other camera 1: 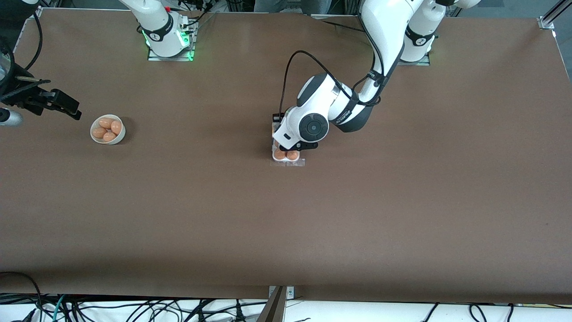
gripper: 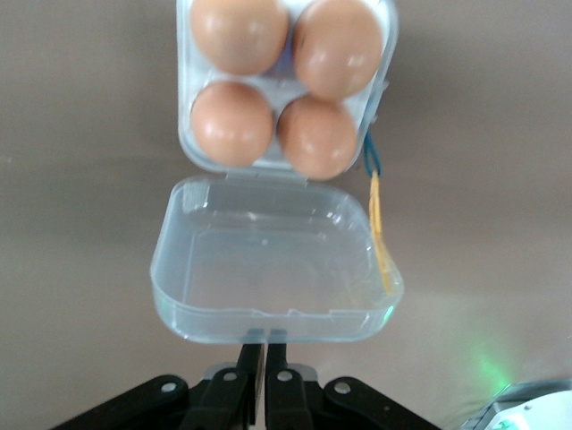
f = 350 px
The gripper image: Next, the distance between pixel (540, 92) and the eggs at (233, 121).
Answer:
214 millimetres
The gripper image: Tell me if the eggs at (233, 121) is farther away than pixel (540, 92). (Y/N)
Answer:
N
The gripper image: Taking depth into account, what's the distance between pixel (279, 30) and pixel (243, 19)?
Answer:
16 millimetres
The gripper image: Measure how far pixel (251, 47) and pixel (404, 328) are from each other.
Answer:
347 millimetres
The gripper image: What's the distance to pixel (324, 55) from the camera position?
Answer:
148 millimetres
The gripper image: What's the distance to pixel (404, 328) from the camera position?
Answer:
390 millimetres
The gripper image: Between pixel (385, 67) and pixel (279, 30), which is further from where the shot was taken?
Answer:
pixel (385, 67)
